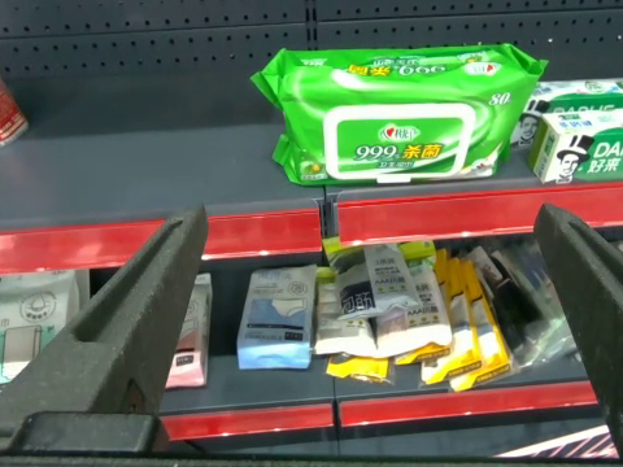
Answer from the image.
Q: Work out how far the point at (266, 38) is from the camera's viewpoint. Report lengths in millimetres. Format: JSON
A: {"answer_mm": 557}
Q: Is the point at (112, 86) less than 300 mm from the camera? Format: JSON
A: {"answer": false}
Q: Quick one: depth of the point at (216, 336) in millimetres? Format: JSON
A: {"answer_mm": 768}
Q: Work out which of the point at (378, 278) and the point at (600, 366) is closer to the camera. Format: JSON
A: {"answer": "point at (600, 366)"}
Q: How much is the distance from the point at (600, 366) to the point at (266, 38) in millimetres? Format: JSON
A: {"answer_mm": 560}
